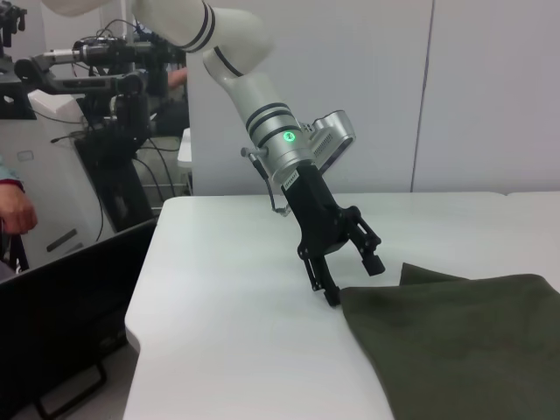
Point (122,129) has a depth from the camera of 179.5 centimeters.
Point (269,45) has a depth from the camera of 61.8 centimeters.
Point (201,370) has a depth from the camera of 47.0 centimeters.
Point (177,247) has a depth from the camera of 71.2 centimeters.
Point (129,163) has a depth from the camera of 208.5 centimeters.
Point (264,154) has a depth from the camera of 57.6 centimeters.
